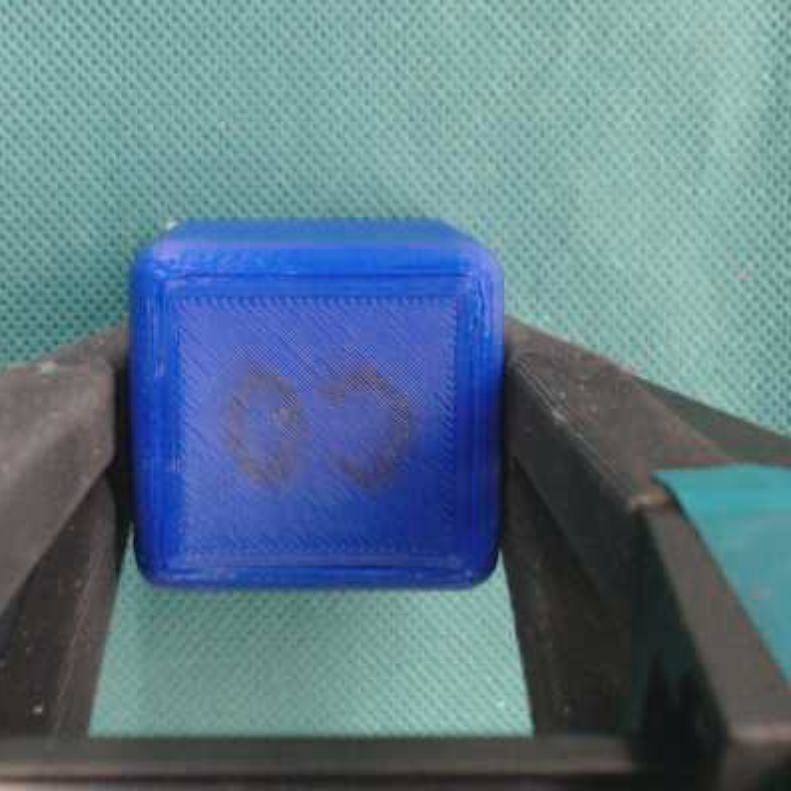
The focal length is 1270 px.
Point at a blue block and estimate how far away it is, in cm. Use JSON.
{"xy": [315, 403], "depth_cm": 13.4}
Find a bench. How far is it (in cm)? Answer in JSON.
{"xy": [313, 16], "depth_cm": 16.5}
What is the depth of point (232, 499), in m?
0.14
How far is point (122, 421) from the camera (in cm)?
14.8
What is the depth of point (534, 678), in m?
0.14
